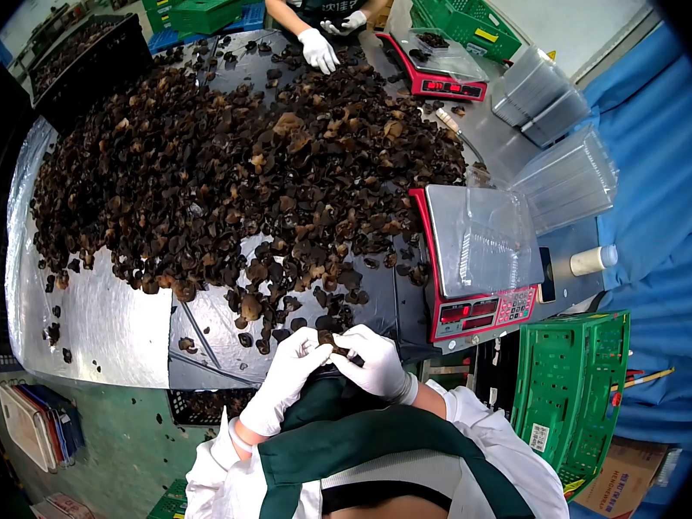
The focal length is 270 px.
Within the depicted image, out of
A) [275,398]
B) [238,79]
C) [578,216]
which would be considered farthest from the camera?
[238,79]

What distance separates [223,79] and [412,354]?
2.907 ft

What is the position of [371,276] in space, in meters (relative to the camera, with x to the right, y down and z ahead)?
(0.051, 0.034, 0.539)

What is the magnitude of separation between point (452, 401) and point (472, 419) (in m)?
0.048

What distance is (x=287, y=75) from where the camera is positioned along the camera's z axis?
62.7 cm

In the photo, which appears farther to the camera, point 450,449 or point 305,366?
point 305,366

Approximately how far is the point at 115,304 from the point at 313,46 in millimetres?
823

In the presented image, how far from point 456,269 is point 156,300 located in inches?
23.89

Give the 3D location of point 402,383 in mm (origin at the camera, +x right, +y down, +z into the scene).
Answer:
(78, 167, 329)

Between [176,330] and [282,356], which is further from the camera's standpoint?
[176,330]

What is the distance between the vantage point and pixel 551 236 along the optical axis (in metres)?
0.698

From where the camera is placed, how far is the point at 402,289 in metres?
0.549

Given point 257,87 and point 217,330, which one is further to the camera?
point 257,87

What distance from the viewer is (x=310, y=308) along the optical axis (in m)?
0.507

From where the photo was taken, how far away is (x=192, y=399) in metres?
0.975

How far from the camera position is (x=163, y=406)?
3.474 ft

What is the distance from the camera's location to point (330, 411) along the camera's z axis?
34.4 centimetres

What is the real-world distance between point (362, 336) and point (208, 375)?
1.110ft

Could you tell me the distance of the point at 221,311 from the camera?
1.557ft

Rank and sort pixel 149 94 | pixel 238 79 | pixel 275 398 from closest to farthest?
pixel 275 398 < pixel 149 94 < pixel 238 79

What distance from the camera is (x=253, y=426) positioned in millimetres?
301

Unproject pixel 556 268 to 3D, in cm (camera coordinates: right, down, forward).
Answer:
(68.4, 2.3, 66.5)

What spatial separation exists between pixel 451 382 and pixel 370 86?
158.7 centimetres
